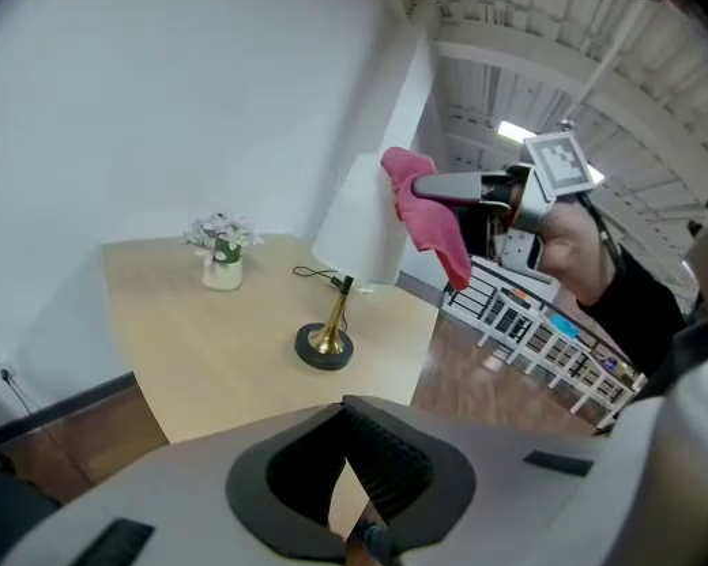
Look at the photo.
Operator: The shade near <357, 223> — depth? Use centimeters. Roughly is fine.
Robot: 29 cm
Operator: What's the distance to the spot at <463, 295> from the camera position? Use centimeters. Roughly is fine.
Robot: 345 cm
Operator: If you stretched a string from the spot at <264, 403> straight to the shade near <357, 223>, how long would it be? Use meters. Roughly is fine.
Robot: 0.31 m
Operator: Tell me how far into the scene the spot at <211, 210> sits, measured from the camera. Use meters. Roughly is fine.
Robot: 0.77 m
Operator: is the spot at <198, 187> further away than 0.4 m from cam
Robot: yes
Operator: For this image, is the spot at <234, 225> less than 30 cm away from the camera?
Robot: no
